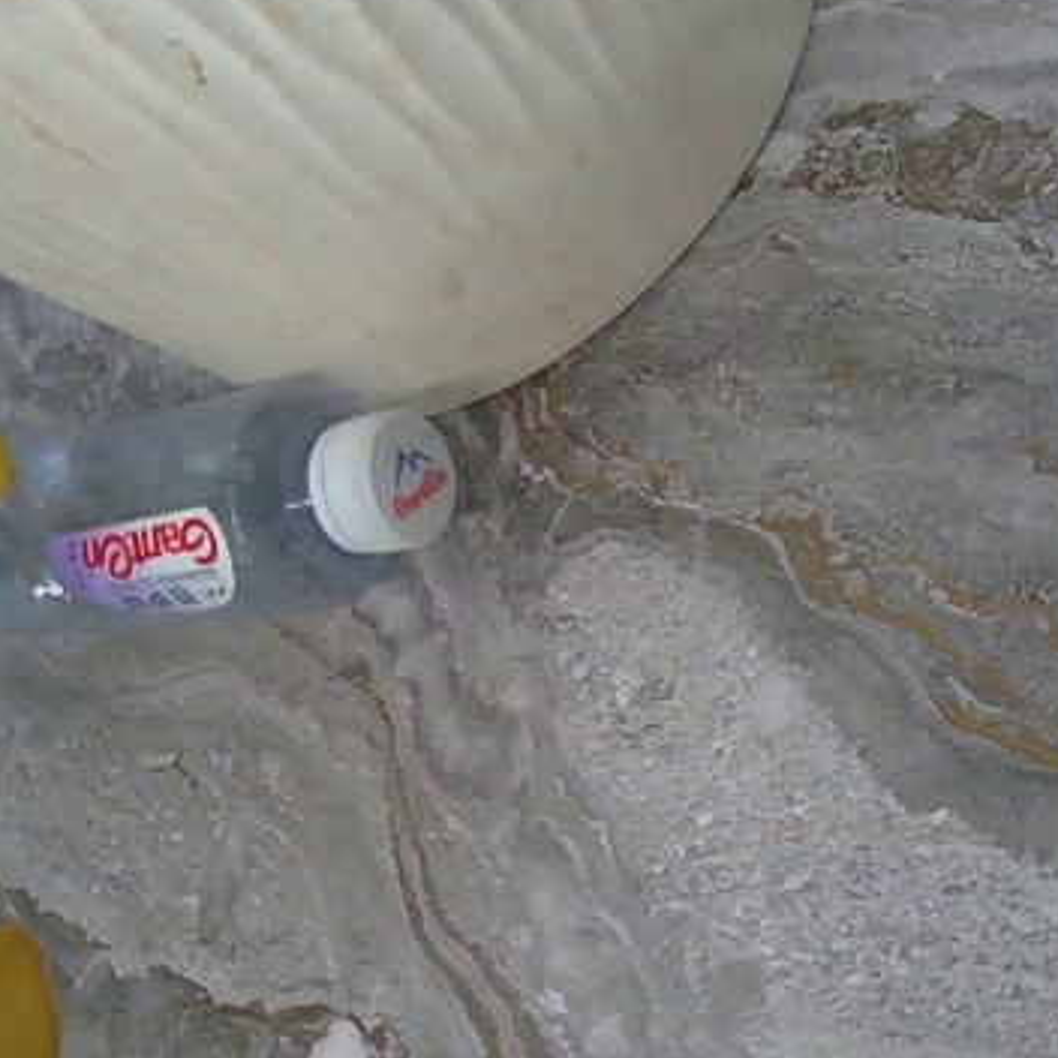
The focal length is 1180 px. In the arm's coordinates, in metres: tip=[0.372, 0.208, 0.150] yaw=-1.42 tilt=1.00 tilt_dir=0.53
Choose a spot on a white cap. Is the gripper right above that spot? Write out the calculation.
White cap: at (383, 479)
Going straight down, the gripper lands at: (1025, 1036)
Gap right in the image ≈ -0.111 m
Gap up in the image ≈ 0.117 m
Image right, in the arm's axes = (cos(yaw), sin(yaw)) = (cos(-1.42), sin(-1.42)) = (0.150, -0.989)
Image up, in the arm's axes = (-sin(yaw), cos(yaw)) = (0.989, 0.150)
Move = gap right × image right + gap up × image up = -0.111 × (0.150, -0.989) + 0.117 × (0.989, 0.150) = (0.099, 0.127) m
Target = tip + move = (0.372, 0.208) + (0.099, 0.127) = (0.471, 0.335) m
Distance to move = √(0.099² + 0.127²) = 0.161 m
Lined up (within 0.02 m)? 0.161 ≥ 0.02, so no
